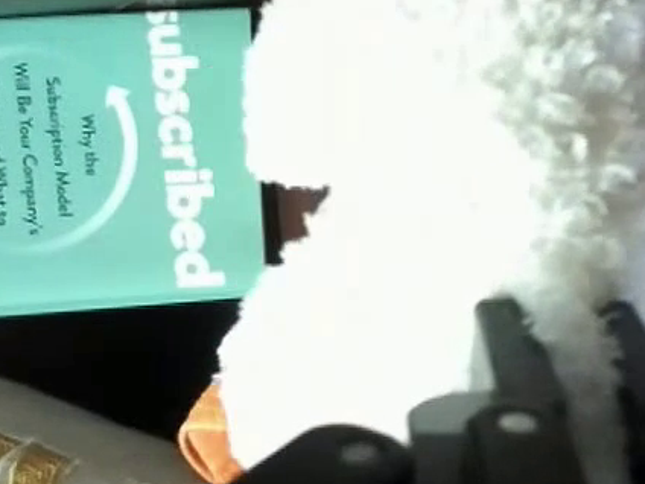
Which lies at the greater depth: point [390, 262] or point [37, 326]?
point [37, 326]
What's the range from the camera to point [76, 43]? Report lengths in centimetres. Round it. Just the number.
60
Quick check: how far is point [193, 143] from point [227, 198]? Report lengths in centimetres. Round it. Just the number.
3
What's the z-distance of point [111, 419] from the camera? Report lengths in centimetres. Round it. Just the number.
60
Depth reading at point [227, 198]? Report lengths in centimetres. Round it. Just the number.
59
